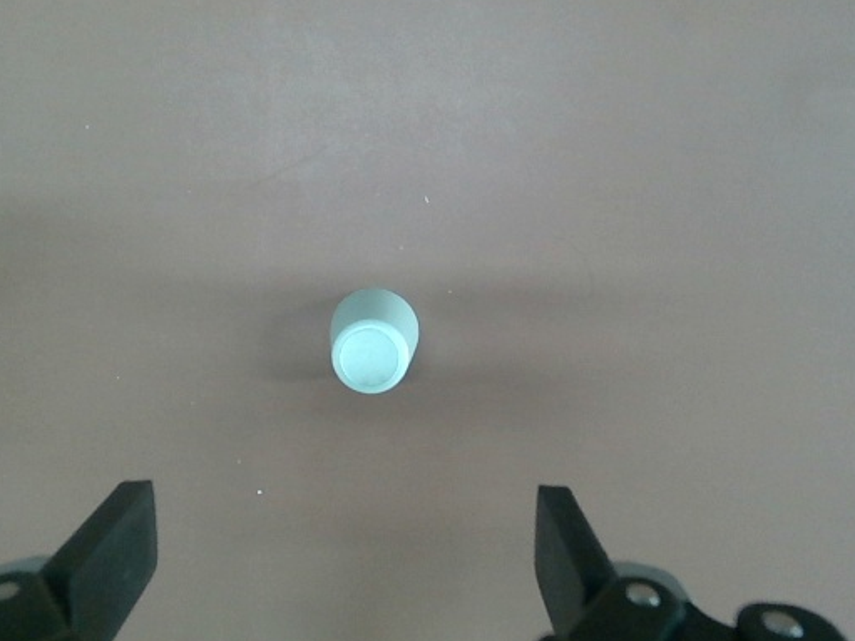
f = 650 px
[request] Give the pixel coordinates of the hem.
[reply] The camera can't see the hem from here.
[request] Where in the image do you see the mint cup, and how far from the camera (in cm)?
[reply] <373, 340>, 47 centimetres
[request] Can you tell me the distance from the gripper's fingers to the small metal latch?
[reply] I don't see any small metal latch in this image.
